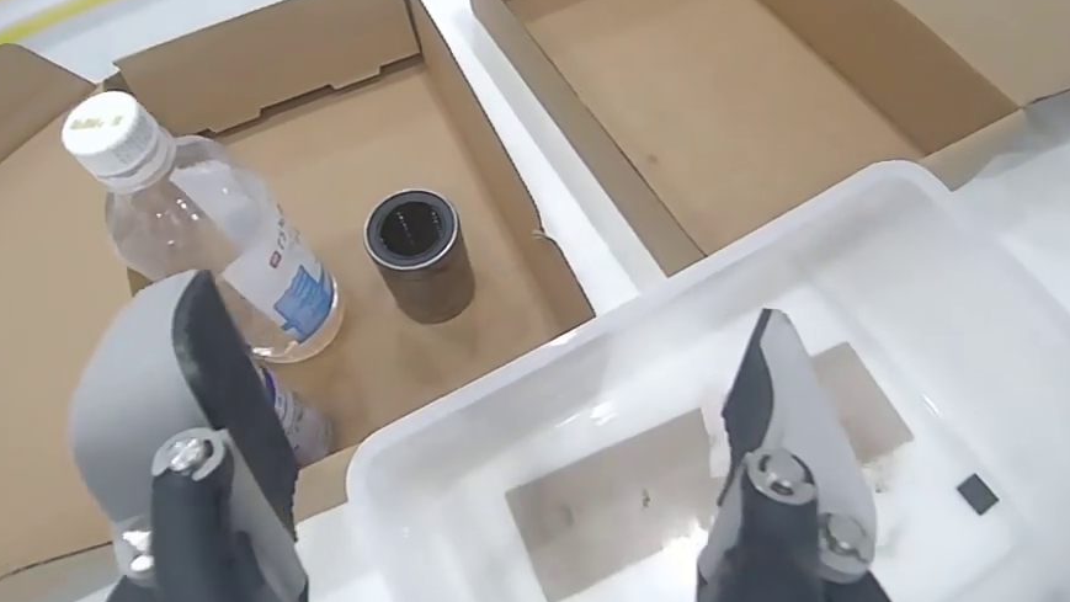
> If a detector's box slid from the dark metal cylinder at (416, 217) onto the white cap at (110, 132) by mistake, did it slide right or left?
left
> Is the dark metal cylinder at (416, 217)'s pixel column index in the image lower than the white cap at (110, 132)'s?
no
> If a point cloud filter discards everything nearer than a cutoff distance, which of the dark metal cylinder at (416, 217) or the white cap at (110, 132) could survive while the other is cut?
the dark metal cylinder
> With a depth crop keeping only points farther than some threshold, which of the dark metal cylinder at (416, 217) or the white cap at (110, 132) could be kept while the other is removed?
the dark metal cylinder
